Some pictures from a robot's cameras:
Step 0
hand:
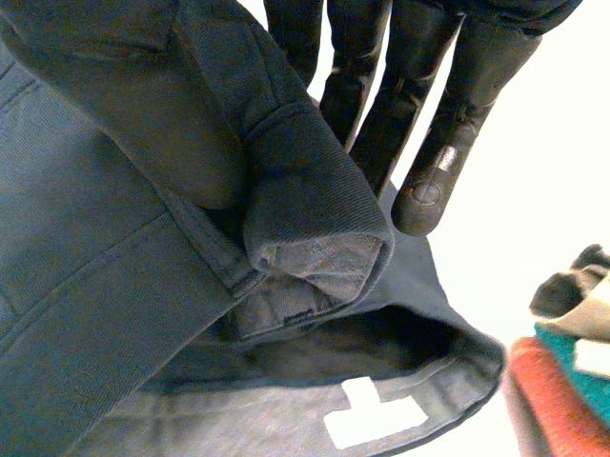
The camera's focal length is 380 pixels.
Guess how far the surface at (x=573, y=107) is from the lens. 0.580 m
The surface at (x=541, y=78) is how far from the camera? 0.590 m
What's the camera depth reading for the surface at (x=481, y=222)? 0.681 m
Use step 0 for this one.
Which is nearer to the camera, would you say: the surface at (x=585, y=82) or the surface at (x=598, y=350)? The surface at (x=598, y=350)
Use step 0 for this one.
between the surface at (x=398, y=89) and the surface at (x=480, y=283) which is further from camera The surface at (x=480, y=283)
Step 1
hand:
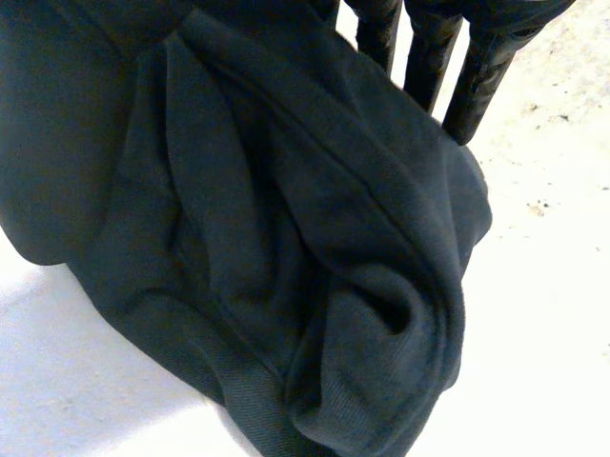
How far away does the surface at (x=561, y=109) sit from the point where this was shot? 0.495 m
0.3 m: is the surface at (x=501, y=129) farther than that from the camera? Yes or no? Yes
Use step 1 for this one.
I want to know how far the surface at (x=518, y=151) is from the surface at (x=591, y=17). 0.178 m
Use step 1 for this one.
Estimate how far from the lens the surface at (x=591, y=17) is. 0.471 m
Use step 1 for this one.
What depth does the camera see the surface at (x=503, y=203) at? 0.543 m
